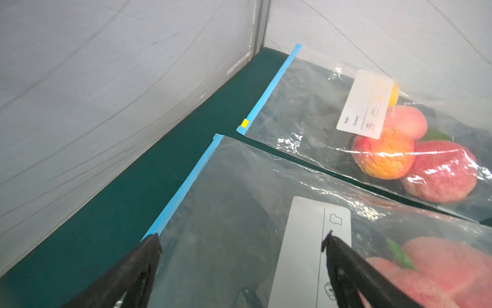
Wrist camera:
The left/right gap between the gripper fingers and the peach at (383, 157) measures 6.9 inches to the right.
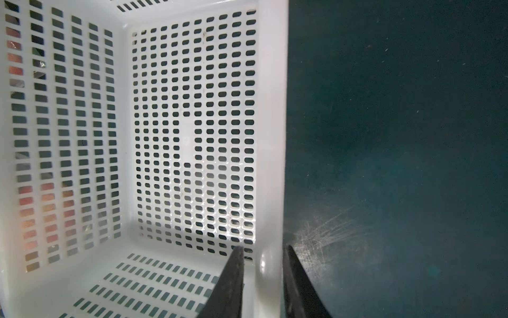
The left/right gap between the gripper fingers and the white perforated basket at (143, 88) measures 6.0 inches to the left.
